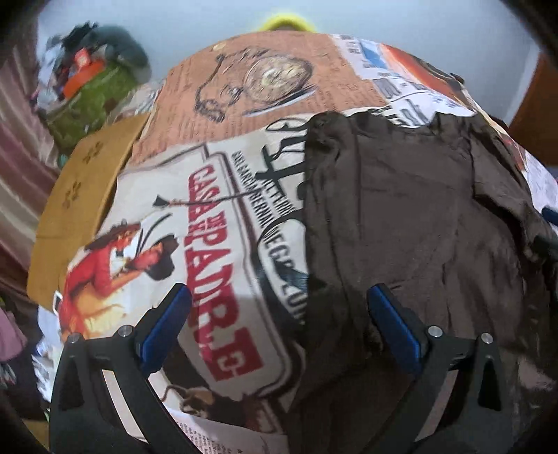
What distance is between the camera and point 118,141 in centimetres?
37.4

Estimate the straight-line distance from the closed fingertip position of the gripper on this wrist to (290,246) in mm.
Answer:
23

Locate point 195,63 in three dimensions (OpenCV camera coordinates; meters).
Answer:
(-0.190, -0.364, 0.357)

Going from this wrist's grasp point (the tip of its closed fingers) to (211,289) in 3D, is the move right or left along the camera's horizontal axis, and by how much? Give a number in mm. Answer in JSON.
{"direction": "left", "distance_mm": 43}

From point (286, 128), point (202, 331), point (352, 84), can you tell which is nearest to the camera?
point (202, 331)

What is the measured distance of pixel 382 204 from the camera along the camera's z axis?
0.128m

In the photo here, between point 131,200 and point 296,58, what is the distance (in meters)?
0.383

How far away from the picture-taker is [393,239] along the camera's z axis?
115 mm

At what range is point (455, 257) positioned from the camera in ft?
0.346

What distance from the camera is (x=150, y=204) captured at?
235 mm

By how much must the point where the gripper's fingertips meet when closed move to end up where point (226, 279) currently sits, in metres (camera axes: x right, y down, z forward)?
(-0.033, 0.000, 0.000)

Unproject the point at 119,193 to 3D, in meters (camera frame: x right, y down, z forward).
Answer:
(-0.228, -0.044, 0.241)

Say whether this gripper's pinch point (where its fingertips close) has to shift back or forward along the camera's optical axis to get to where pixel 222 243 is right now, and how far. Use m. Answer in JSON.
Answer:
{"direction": "forward", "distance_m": 0.029}

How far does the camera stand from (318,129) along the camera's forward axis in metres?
0.159

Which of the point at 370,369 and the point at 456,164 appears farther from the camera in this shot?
the point at 456,164

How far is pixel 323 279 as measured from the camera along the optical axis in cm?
11.0

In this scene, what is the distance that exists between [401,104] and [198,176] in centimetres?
29.6

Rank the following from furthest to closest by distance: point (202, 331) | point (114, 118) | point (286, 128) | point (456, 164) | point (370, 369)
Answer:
point (114, 118) → point (286, 128) → point (456, 164) → point (202, 331) → point (370, 369)

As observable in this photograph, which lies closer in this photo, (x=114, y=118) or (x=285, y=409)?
(x=285, y=409)

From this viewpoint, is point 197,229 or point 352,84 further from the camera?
point 352,84

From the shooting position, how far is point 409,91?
0.231 meters

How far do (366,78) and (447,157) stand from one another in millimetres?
233

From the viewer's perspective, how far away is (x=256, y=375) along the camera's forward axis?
0.098m

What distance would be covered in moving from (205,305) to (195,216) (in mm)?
107

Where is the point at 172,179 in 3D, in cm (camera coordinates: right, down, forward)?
(-14.3, -6.1, 25.9)

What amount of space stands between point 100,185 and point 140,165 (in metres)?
0.151

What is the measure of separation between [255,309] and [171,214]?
0.150 metres
